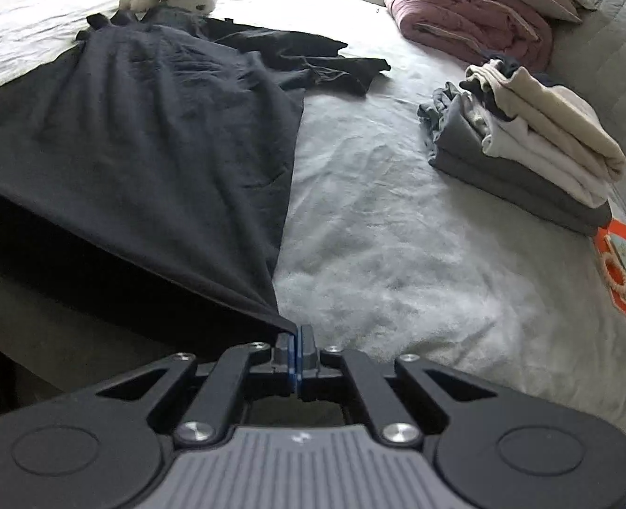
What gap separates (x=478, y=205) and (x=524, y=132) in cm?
9.6

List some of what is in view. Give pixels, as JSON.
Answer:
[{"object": "orange booklet", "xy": [625, 235]}]

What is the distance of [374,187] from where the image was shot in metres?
0.315

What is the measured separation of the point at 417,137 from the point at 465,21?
31.25 inches

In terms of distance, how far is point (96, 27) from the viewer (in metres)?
0.466

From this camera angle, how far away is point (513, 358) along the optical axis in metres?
0.219

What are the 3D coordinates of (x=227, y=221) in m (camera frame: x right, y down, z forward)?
(-0.060, -0.023, 0.241)

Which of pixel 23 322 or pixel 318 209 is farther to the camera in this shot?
pixel 318 209

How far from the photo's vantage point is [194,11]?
0.613m

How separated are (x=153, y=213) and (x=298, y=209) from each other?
109 millimetres

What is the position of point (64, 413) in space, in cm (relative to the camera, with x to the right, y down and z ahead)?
(-5.0, 3.3, 5.2)

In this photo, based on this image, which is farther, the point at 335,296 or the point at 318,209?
the point at 318,209

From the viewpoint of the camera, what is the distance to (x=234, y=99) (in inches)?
14.20

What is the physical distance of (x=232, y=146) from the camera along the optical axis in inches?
11.87

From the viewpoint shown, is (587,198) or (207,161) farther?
(587,198)

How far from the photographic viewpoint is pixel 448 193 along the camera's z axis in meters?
0.339

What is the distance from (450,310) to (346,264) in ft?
0.272

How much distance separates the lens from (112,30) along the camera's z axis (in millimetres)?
437
